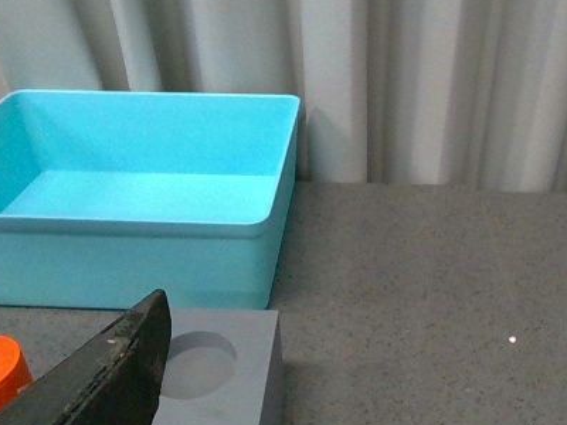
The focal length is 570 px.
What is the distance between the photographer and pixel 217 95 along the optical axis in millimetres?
619

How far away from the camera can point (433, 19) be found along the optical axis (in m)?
0.55

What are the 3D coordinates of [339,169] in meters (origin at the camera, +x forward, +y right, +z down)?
(0.649, 0.065, -0.050)

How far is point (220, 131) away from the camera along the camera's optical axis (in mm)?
641

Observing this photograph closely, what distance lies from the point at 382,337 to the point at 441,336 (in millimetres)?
48

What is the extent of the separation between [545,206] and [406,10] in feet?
0.85

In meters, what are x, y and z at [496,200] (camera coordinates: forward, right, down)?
(0.606, 0.237, -0.013)

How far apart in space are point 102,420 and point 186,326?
293 mm

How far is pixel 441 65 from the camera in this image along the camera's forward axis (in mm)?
566

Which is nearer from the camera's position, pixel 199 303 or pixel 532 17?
pixel 199 303

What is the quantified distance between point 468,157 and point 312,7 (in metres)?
0.25

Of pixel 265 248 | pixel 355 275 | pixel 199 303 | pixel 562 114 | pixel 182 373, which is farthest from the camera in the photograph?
pixel 562 114

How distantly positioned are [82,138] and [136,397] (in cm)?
62.6

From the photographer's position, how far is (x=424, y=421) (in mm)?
384

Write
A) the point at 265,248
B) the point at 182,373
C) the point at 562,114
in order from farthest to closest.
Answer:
the point at 562,114 → the point at 265,248 → the point at 182,373

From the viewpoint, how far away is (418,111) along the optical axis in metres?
0.61

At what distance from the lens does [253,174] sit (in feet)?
2.19

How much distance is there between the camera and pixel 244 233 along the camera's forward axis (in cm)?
42.2

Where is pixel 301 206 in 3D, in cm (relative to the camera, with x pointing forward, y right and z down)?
(61.5, 2.0, -0.7)

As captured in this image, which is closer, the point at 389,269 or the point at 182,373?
the point at 182,373

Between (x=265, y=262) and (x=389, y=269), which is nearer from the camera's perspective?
(x=265, y=262)

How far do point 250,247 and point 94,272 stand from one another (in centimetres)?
13.3

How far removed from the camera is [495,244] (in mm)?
540
